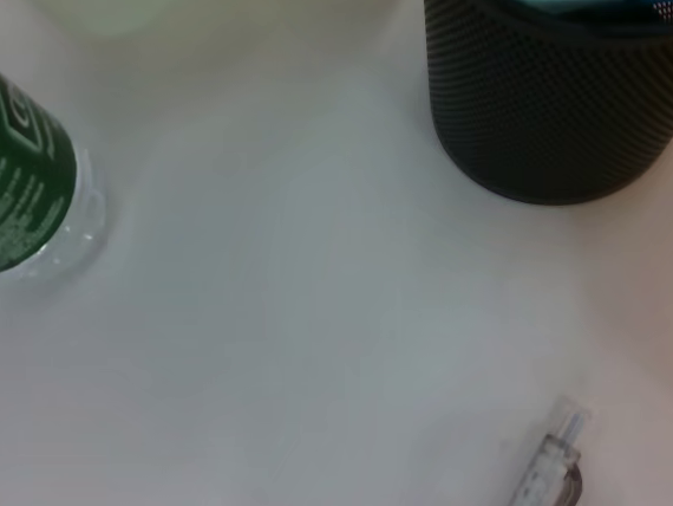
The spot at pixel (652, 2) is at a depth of 13 cm.
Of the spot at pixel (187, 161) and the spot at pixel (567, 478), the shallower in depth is the spot at pixel (567, 478).
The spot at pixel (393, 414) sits 22 cm from the camera.
